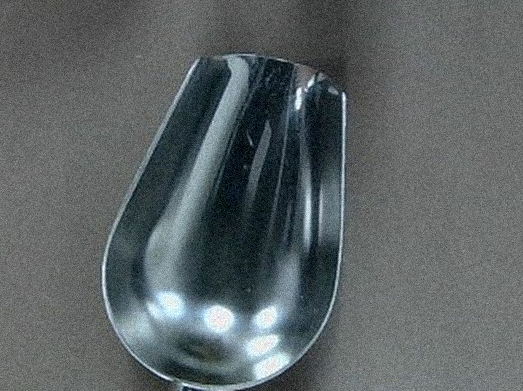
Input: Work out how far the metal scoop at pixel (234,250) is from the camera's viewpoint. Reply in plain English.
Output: Its depth is about 30.7 cm.
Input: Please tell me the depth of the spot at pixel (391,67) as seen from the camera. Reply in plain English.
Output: Maybe 33.0 cm.
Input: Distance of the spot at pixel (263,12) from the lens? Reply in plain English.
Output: Approximately 33.7 cm.
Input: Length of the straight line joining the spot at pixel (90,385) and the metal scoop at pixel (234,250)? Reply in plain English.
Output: Roughly 10.4 cm in a straight line.
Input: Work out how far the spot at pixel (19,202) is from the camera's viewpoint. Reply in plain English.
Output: Maybe 35.4 cm.
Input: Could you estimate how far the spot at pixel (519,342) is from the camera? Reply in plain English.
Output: I'd estimate 32.5 cm.
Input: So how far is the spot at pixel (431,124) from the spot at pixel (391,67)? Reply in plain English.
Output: Looks like 3.2 cm.
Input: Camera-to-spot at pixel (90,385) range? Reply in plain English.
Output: Approximately 35.1 cm.
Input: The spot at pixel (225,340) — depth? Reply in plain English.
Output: Estimated at 30.6 cm.
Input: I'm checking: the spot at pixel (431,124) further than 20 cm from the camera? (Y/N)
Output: Y
